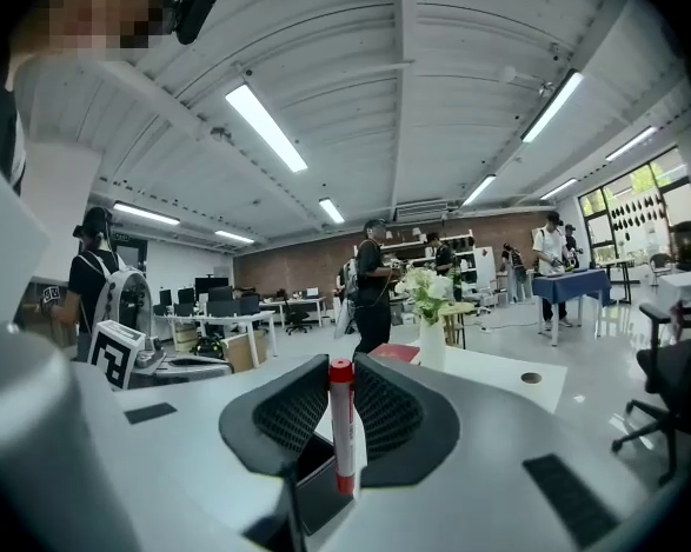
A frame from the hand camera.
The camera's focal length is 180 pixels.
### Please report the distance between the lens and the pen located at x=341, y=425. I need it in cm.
roughly 10.6 centimeters

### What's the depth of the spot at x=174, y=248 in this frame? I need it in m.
roughly 3.682 meters

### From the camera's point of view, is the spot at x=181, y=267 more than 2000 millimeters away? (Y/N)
Y

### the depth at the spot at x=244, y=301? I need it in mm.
roughly 2353 millimeters

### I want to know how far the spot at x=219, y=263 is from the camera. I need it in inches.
roughly 192.0 inches

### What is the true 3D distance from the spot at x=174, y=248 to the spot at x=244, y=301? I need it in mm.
roughly 3628 millimeters

